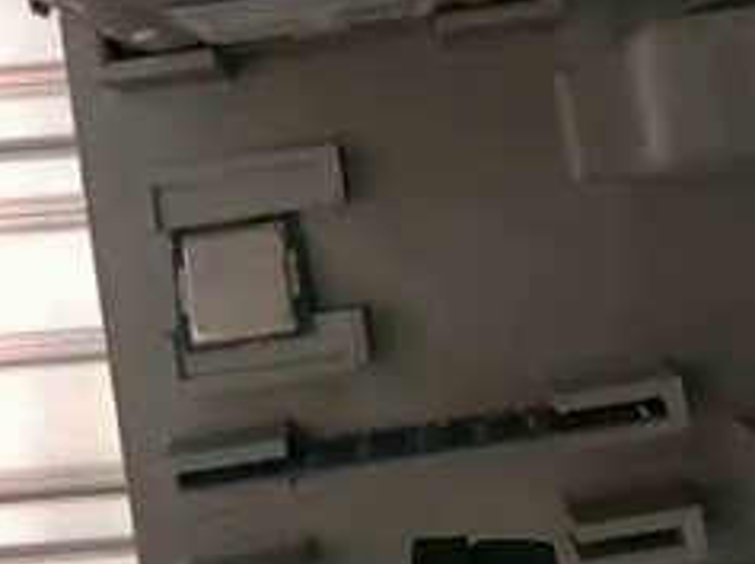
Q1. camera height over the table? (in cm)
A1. 37.9cm.

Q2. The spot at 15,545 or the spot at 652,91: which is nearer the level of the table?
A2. The spot at 15,545.

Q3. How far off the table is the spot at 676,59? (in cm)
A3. 14.5cm.

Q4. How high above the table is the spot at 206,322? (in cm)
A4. 2.0cm.

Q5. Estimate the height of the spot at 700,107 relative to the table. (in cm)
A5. 14.5cm.

